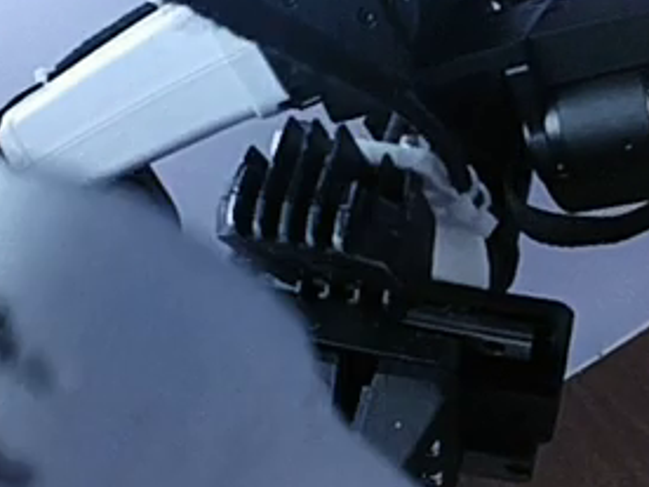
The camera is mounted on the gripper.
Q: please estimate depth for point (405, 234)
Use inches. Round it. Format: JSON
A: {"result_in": 6}
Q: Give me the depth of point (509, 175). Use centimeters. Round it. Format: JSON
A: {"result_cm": 25}
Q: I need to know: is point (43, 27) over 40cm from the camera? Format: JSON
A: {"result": true}
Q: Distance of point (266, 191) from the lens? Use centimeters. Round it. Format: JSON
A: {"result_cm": 14}
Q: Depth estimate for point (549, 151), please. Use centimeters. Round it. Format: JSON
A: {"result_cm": 23}
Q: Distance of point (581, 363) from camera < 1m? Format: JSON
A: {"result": true}
